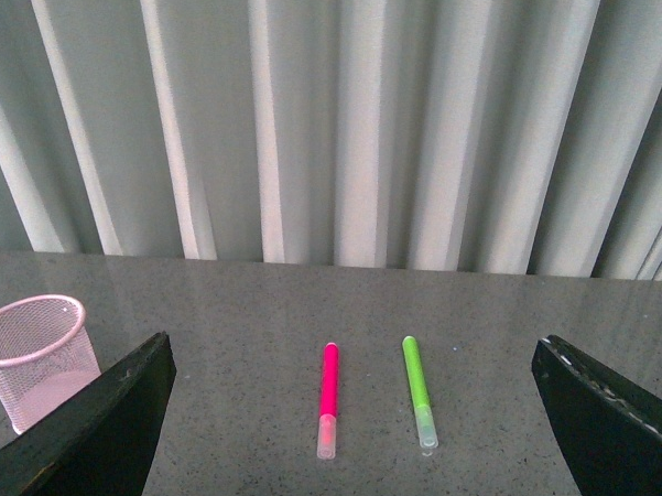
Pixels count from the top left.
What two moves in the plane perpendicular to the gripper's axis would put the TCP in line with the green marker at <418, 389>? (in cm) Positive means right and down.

9.7, 26.5

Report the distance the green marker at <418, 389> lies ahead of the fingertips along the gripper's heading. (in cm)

22.7

